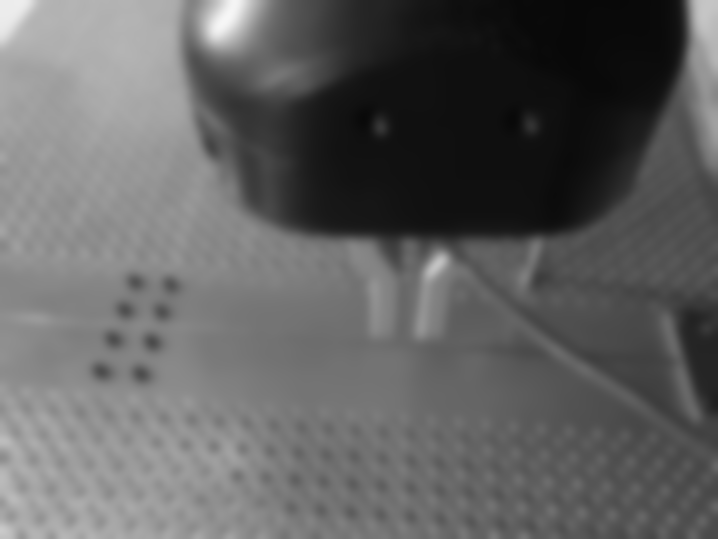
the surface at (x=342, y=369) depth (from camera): 52.2 cm
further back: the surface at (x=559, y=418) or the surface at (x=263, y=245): the surface at (x=263, y=245)
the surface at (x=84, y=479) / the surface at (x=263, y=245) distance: 24.4 cm
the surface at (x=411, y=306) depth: 56.3 cm
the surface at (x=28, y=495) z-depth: 45.0 cm
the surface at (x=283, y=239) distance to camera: 61.6 cm
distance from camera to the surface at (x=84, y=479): 45.8 cm
